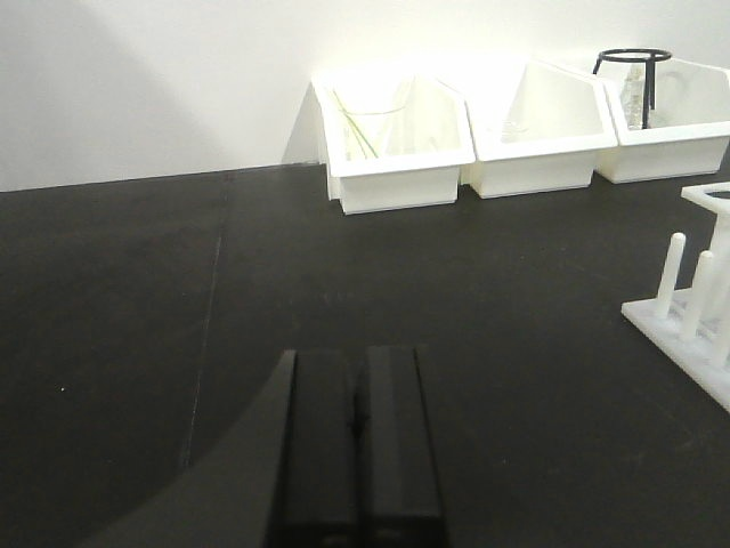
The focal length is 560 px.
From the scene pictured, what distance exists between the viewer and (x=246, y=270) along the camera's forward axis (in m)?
0.536

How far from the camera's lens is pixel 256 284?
51.1 centimetres

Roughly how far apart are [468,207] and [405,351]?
538mm

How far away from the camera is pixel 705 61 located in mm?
833

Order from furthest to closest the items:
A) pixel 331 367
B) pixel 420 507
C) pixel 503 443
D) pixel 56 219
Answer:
pixel 56 219 → pixel 503 443 → pixel 331 367 → pixel 420 507

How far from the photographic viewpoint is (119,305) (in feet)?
1.617

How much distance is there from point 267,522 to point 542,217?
573mm

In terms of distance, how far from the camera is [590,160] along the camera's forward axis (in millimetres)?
637

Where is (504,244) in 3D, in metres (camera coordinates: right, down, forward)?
(0.149, -0.006, 0.547)

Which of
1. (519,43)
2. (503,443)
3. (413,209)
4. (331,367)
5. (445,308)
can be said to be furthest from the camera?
(519,43)

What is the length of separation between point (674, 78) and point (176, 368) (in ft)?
2.292

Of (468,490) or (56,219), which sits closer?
(468,490)

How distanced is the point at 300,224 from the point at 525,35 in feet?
1.408

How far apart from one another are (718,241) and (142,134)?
675mm

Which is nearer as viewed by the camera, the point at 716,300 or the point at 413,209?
the point at 716,300

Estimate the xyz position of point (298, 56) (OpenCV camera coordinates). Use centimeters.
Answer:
(-7.1, -25.8, 74.9)

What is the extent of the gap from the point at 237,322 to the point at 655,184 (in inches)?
19.82

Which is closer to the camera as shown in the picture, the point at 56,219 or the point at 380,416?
the point at 380,416

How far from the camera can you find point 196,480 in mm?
74

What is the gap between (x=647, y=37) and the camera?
805mm

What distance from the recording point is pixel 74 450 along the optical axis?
0.345 metres

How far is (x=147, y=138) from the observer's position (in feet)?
2.529

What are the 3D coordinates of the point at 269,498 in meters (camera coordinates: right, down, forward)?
(-0.010, 0.030, 0.069)
